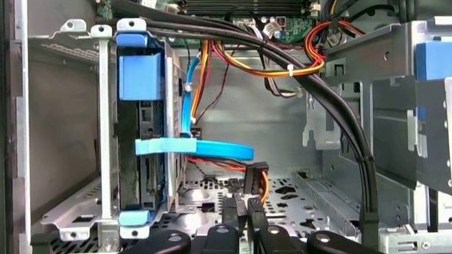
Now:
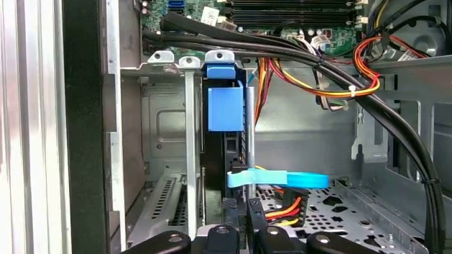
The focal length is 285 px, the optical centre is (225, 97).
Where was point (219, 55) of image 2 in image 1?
[131, 24]
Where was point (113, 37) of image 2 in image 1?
[21, 4]
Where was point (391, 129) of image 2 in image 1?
[328, 107]
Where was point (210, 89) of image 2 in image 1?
[121, 57]
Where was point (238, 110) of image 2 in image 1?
[150, 78]
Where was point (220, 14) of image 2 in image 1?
[173, 3]
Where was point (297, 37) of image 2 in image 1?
[248, 23]
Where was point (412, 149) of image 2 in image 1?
[347, 126]
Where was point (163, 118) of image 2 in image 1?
hidden
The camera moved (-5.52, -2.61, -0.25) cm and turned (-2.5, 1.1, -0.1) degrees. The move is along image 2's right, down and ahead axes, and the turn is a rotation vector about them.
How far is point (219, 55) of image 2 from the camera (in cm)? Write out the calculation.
Same point in image 1: (131, 24)
Lens distortion: small
Corrected for the turn = (131, 24) rotated by (2.5, -1.1, 0.1) degrees = (124, 10)
Shift in x = 124 − 219 = -95 px
Pixels from centre = 124 − 225 = -101 px
Depth = (focal length × move right − pixels from centre × move ahead) ÷ shift = (285 × (-5.52) − (-101) × (-0.25)) ÷ (-95) = (-1573.2 − 25.25) ÷ (-95) = -1598.45 ÷ (-95) = 16.8 cm
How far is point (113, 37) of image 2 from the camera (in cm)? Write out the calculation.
Same point in image 1: (21, 4)
Lens distortion: small
Corrected for the turn = (21, 4) rotated by (2.5, -1.1, 0.1) degrees = (10, -12)
Shift in x = 10 − 113 = -103 px
Pixels from centre = 10 − 225 = -215 px
Depth = (focal length × move right − pixels from centre × move ahead) ÷ shift = (285 × (-5.52) − (-215) × (-0.25)) ÷ (-103) = (-1573.2 − 53.75) ÷ (-103) = -1626.95 ÷ (-103) = 15.8 cm
